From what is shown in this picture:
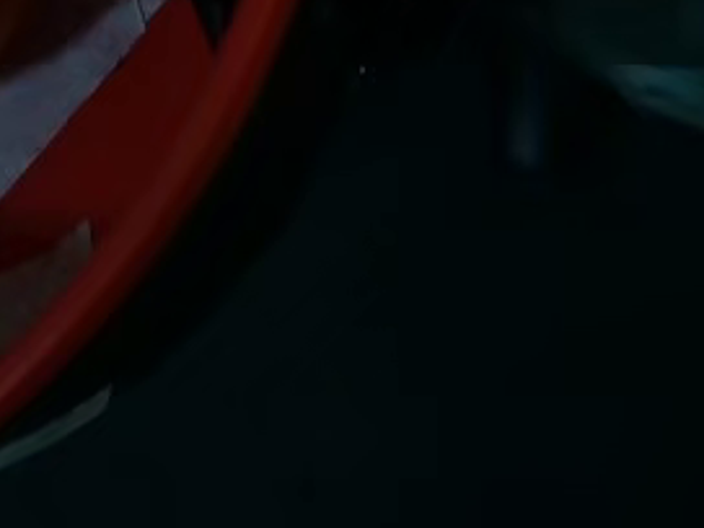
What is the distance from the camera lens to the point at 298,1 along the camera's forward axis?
0.196ft

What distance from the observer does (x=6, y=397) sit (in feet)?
0.217

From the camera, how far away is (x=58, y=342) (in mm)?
64

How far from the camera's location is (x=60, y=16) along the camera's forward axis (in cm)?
11.6

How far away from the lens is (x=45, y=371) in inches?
2.56

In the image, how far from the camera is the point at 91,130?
118 mm

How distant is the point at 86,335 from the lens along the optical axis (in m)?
0.064

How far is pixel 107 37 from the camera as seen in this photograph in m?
0.118
